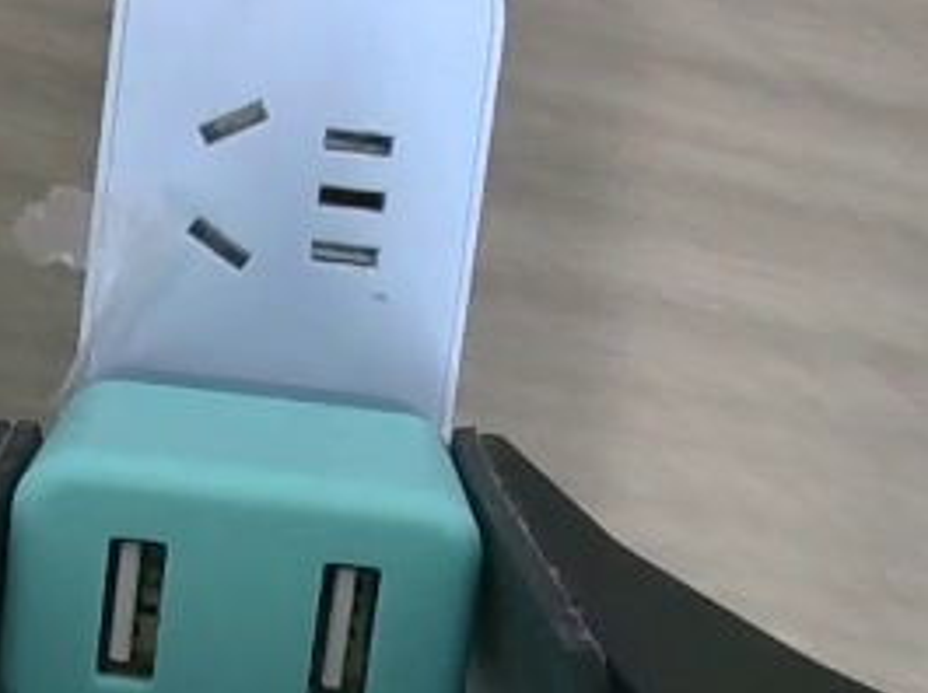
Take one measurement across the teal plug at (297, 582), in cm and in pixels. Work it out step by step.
True span ~ 3.9 cm
Endpoints: (11, 545), (469, 605)
Apparent span = sqrt((469 - 11)**2 + (605 - 545)**2) = 462 px
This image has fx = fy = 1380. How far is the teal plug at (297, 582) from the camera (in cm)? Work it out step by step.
Distance = focal length * true span / apparent span = 1380 * 3.9 / 462 = 11.6 cm
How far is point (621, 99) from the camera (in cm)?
18.0
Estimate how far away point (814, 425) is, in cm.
18.5
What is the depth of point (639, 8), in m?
0.18
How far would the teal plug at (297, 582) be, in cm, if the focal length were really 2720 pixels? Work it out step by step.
Distance = focal length * true span / apparent span = 2720 * 3.9 / 462 = 23.0 cm
